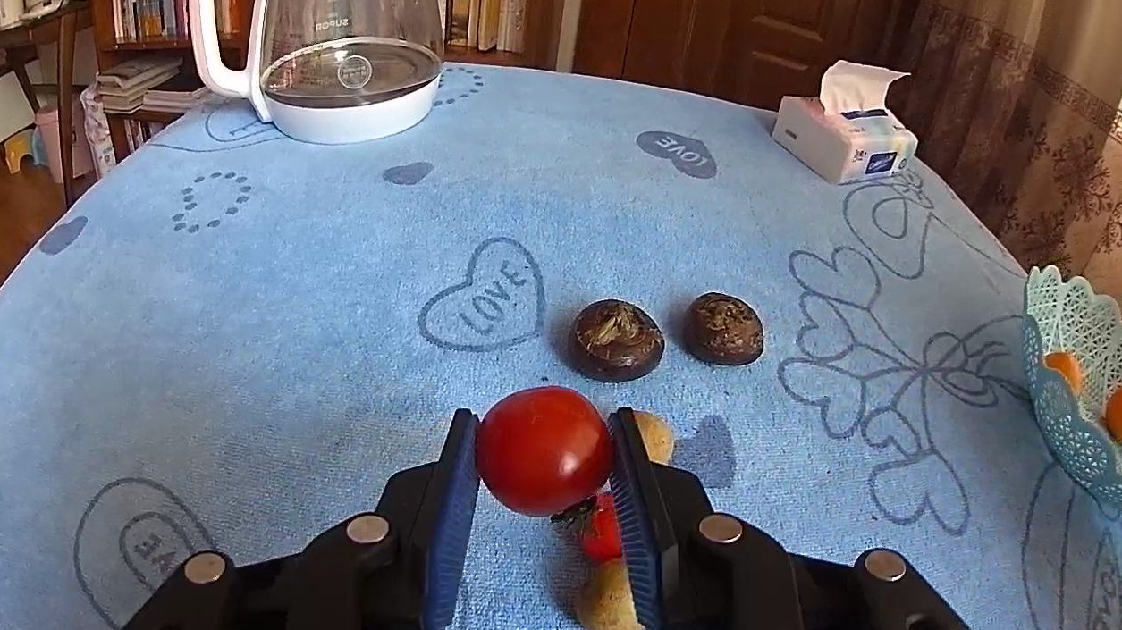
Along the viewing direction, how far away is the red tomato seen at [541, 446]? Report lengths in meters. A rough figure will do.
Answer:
0.11 meters
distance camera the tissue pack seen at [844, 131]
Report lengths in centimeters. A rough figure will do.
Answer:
41 centimeters
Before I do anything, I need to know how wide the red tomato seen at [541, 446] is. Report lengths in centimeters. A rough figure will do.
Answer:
3 centimeters
